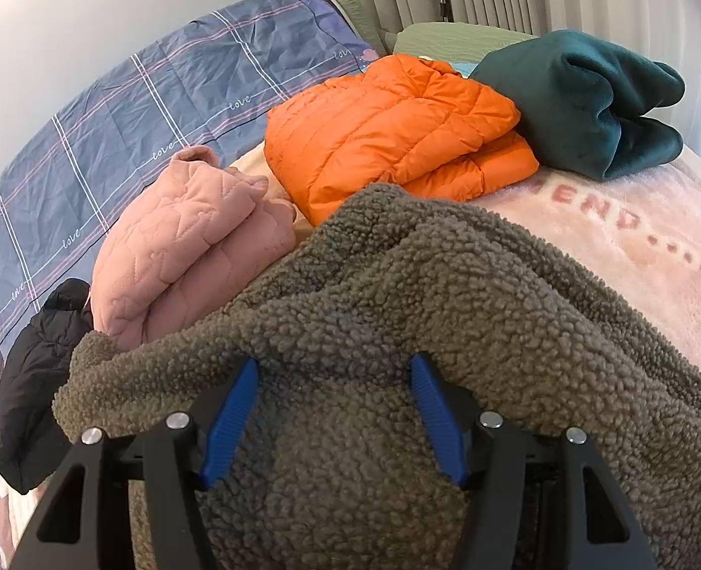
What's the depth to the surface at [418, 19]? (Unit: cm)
approximately 85.6cm
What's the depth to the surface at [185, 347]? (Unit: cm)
approximately 10.6cm
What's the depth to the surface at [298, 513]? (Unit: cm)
approximately 7.8cm
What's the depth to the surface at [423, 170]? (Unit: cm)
approximately 23.0cm
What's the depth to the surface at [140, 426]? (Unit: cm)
approximately 9.0cm
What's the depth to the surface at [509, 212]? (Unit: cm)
approximately 23.6cm
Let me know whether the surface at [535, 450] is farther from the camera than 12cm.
no
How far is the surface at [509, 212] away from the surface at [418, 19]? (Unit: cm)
approximately 114.3cm
